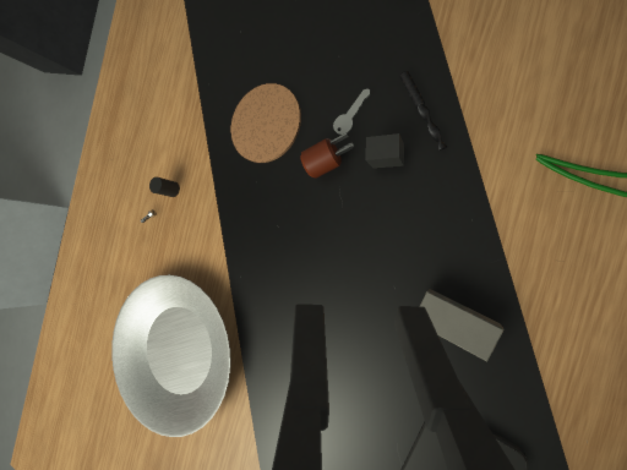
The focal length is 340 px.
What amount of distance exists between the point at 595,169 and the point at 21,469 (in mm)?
807

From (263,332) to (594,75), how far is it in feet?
1.21

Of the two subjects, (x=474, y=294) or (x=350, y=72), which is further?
(x=350, y=72)

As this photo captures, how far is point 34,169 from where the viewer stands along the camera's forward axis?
1.91m

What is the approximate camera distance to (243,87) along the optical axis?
39.1cm

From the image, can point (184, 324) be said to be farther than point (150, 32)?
No

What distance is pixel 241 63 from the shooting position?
1.295ft

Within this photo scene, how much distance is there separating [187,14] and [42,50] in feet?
5.75

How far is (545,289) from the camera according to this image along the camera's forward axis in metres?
0.26

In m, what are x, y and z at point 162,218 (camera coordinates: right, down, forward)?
(-0.193, -0.021, 0.428)

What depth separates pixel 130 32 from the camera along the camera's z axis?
0.48 metres

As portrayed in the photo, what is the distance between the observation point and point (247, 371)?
36.2 cm

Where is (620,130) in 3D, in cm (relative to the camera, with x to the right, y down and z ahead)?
(23.0, -7.9, 25.2)

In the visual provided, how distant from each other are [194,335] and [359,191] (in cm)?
25.1

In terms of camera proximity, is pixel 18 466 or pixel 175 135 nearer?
pixel 175 135

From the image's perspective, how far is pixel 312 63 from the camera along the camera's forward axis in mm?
357

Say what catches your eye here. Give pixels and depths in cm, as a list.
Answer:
- plate [170,355]: 40.0 cm
- key [348,118]: 33.3 cm
- coaster [266,123]: 37.0 cm
- plug [323,156]: 31.4 cm
- bolt [148,216]: 42.9 cm
- cap [164,186]: 39.8 cm

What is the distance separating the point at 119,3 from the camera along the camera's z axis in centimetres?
49.2
